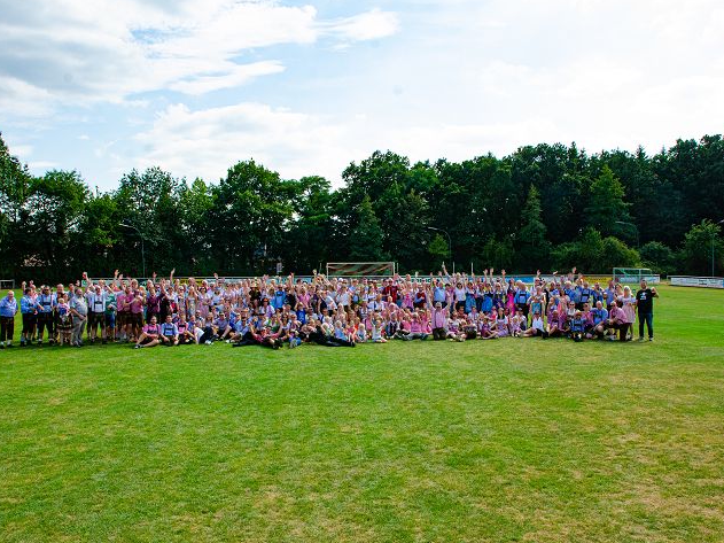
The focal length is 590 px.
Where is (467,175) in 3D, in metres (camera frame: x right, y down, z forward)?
(12.58, -11.46, 69.71)

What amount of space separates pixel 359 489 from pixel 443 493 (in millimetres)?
814

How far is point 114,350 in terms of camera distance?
14.6m

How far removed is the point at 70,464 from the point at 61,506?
117 centimetres

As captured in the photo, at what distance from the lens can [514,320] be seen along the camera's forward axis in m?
16.9

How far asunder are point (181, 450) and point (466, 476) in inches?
130

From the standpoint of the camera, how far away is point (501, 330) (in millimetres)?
16854

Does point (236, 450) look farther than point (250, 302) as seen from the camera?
No

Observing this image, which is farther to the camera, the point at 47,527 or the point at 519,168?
the point at 519,168

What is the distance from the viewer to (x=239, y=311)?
54.1 ft

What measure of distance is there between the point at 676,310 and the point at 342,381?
19807mm

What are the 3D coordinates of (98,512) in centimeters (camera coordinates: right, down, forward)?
(-238, 218, 533)

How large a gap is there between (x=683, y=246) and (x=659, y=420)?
60493 millimetres

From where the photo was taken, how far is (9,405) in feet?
29.9

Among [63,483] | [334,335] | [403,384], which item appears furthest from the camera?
[334,335]

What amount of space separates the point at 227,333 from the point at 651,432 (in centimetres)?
1145

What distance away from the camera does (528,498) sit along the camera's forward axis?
5.46 meters

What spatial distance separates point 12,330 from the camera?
51.2 ft

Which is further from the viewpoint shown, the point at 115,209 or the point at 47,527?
the point at 115,209

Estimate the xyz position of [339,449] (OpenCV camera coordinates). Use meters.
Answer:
(-0.27, 2.09, 6.87)

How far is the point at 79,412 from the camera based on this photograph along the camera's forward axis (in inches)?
340

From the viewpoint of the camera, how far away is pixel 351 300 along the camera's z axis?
19314mm

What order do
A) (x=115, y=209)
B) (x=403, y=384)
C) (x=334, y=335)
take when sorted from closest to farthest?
(x=403, y=384) → (x=334, y=335) → (x=115, y=209)
